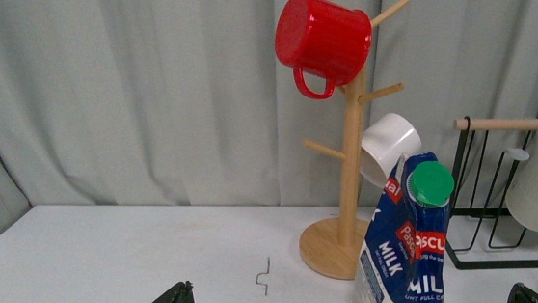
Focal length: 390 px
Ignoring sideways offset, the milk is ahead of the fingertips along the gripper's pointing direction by 15.1 centimetres.
